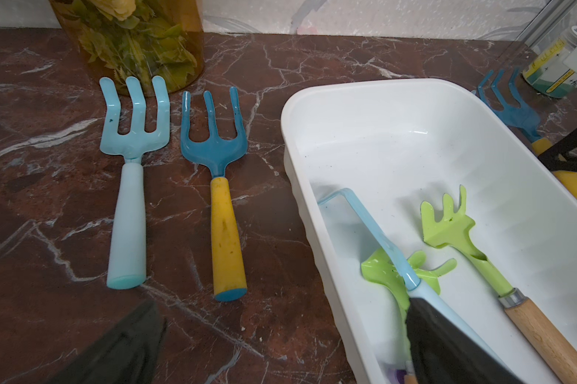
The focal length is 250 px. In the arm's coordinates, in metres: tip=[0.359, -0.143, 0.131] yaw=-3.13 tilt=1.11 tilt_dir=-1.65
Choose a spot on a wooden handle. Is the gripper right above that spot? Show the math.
Wooden handle: at (563, 359)
Where the gripper would land: (257, 338)
Error right in the image: about 0.247 m
Error up in the image: about -0.014 m
Image right, in the arm's axes = (cos(yaw), sin(yaw)) = (cos(-3.13), sin(-3.13)) = (-1.000, -0.012)
Image up, in the arm's axes = (-sin(yaw), cos(yaw)) = (0.012, -1.000)
Move = error right * image right + error up * image up = 0.247 * (-1.000, -0.012) + (-0.014) * (0.012, -1.000) = (-0.247, 0.011) m
Target = tip + move = (0.359, -0.143) + (-0.247, 0.011) = (0.112, -0.132) m
Length of the move = sqrt((-0.247)^2 + 0.011^2) = 0.247 m
Lined up (within 0.02 m)? 0.247 >= 0.02, so no
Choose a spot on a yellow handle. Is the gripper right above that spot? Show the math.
Yellow handle: at (228, 265)
Where the gripper would land: (257, 338)
Error right in the image: about -0.027 m
Error up in the image: about 0.042 m
Image right, in the arm's axes = (cos(yaw), sin(yaw)) = (cos(-3.13), sin(-3.13)) = (-1.000, -0.012)
Image up, in the arm's axes = (-sin(yaw), cos(yaw)) = (0.012, -1.000)
Move = error right * image right + error up * image up = -0.027 * (-1.000, -0.012) + 0.042 * (0.012, -1.000) = (0.028, -0.042) m
Target = tip + move = (0.359, -0.143) + (0.028, -0.042) = (0.387, -0.185) m
Length of the move = sqrt(0.028^2 + (-0.042)^2) = 0.050 m
Lined up (within 0.02 m)? 0.050 >= 0.02, so no
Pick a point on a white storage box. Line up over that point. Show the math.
White storage box: at (405, 139)
Where the gripper would land: (257, 338)
Error right in the image: about 0.184 m
Error up in the image: about 0.210 m
Image right, in the arm's axes = (cos(yaw), sin(yaw)) = (cos(-3.13), sin(-3.13)) = (-1.000, -0.012)
Image up, in the arm's axes = (-sin(yaw), cos(yaw)) = (0.012, -1.000)
Move = error right * image right + error up * image up = 0.184 * (-1.000, -0.012) + 0.210 * (0.012, -1.000) = (-0.181, -0.212) m
Target = tip + move = (0.359, -0.143) + (-0.181, -0.212) = (0.178, -0.355) m
Length of the move = sqrt((-0.181)^2 + (-0.212)^2) = 0.279 m
Lined up before the move (within 0.02 m)? 0.279 >= 0.02, so no
